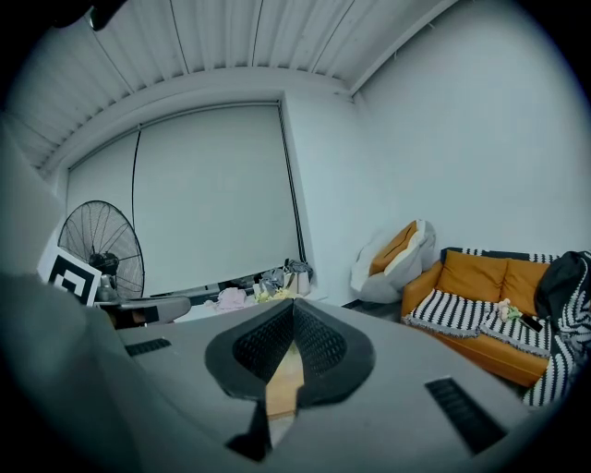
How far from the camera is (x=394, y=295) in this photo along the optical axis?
84.2 cm

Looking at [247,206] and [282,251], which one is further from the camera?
[282,251]

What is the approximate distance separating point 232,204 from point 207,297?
1022 millimetres

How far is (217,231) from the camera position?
3.930 feet

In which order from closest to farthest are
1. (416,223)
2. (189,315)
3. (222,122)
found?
(416,223) → (189,315) → (222,122)

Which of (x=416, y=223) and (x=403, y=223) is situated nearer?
(x=416, y=223)

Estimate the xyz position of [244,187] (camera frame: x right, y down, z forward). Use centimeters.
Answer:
(-50.8, -47.7, 126.3)

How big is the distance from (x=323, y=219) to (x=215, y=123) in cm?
151.3

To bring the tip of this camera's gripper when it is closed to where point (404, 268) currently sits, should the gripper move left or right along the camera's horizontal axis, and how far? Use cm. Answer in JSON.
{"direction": "right", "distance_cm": 68.6}

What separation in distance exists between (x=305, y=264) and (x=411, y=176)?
1.361m

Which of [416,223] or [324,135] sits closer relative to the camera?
[416,223]

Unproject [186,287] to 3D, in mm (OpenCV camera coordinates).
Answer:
(-1059, 495, 1103)

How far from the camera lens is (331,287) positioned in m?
1.326

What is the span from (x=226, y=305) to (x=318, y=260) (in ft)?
3.067

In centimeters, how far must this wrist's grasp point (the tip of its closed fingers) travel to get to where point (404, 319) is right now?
109.7

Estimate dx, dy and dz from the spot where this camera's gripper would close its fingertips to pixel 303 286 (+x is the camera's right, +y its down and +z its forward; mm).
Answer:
(66, 408, 1129)

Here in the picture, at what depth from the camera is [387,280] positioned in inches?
31.90

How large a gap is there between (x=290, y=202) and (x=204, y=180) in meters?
0.876

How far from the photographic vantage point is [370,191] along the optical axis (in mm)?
1421

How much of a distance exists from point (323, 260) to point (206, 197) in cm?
124.7

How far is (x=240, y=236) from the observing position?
1276 mm

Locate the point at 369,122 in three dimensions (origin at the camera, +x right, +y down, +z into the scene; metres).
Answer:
(0.867, -1.358, 1.279)

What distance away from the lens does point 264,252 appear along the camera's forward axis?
4.472ft

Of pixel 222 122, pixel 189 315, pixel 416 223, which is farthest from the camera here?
pixel 222 122

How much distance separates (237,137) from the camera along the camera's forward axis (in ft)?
3.944

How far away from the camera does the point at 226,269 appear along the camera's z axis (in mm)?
1239

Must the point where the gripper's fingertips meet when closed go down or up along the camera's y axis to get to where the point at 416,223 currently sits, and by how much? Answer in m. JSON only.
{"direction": "up", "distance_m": 0.155}
